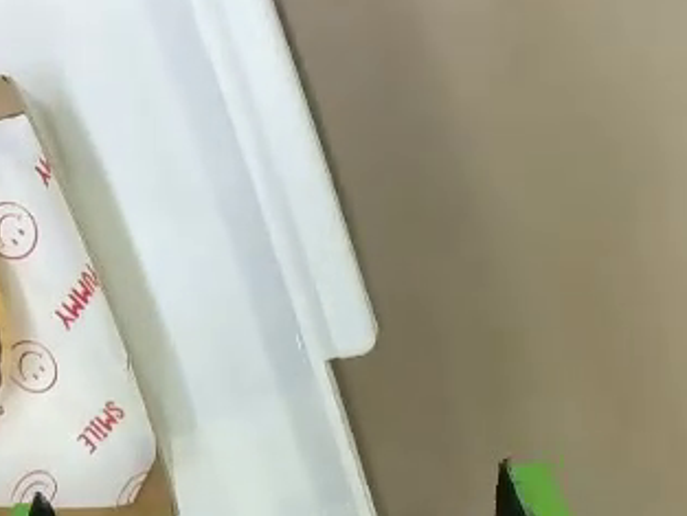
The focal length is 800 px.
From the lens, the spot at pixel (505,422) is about 24.2 cm away.
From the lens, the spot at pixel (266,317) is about 22.2 cm away.
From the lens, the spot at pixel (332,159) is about 21.6 cm away.
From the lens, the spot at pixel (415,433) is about 24.0 cm away.
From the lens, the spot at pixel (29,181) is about 20.3 cm away.
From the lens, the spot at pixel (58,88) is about 19.8 cm away.
